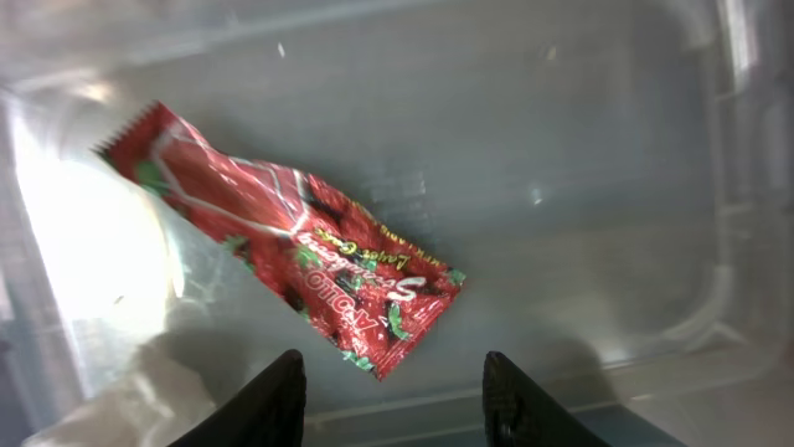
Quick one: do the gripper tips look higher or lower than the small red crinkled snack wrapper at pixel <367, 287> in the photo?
lower

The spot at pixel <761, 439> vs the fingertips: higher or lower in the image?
lower

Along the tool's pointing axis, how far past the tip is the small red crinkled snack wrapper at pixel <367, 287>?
2.2 in

